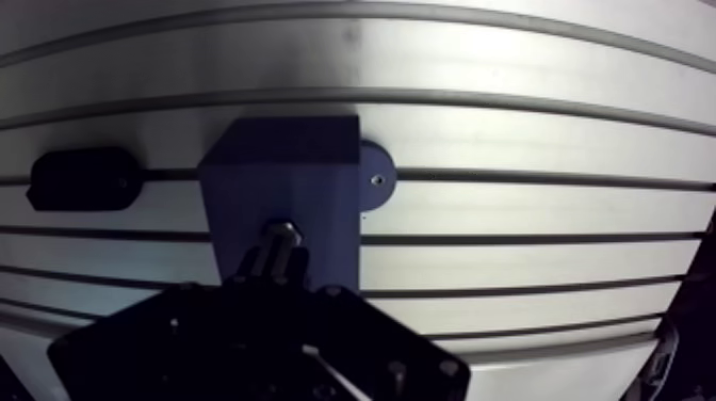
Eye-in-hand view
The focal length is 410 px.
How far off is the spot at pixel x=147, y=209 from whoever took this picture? About 10.6 inches from the camera.
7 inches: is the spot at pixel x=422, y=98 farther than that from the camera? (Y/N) Y
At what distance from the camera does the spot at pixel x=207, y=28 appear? 8.1 inches from the camera.
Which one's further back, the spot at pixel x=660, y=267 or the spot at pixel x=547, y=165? the spot at pixel x=660, y=267
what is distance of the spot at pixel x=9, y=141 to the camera Close to 9.3 inches.
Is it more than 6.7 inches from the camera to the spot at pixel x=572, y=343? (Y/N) Y
